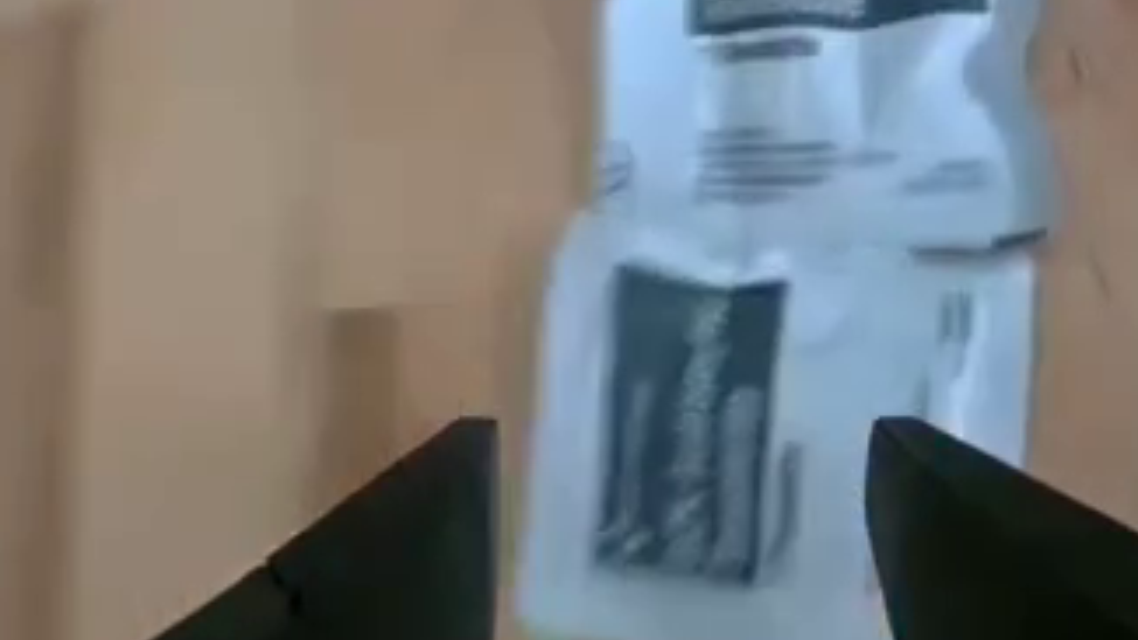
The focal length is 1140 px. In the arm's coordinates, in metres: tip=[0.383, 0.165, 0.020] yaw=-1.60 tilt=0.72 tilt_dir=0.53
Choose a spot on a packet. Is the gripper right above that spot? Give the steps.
Packet: at (730, 351)
Where the gripper would land: (771, 470)
Offset right in the picture ≈ -0.004 m
Offset up in the picture ≈ 0.014 m
Picture right, in the arm's axes = (cos(yaw), sin(yaw)) = (cos(-1.60), sin(-1.60)) = (-0.029, -1.000)
Picture up, in the arm's axes = (-sin(yaw), cos(yaw)) = (1.000, -0.029)
Move = offset right × picture right + offset up × picture up = -0.004 × (-0.029, -1.000) + 0.014 × (1.000, -0.029) = (0.014, 0.004) m
Target = tip + move = (0.383, 0.165) + (0.014, 0.004) = (0.397, 0.169) m
Length of the move = √(0.014² + 0.004²) = 0.015 m
Lined up (within 0.02 m)? 0.015 < 0.02, so yes
